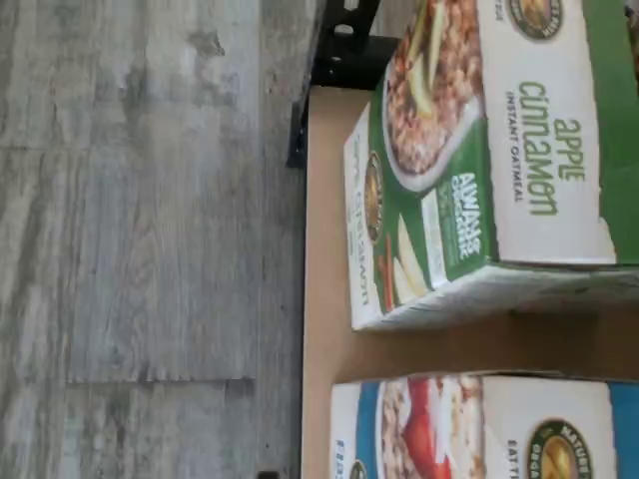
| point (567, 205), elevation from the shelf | 19.7 cm. |
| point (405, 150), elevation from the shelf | 13.7 cm. |
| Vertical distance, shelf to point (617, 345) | 0.0 cm. |
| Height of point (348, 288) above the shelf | 0.0 cm. |
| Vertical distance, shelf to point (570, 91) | 19.8 cm. |
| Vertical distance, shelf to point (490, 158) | 20.0 cm. |
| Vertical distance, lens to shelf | 38.1 cm. |
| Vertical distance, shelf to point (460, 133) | 19.2 cm. |
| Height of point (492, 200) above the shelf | 20.0 cm. |
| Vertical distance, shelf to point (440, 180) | 17.3 cm. |
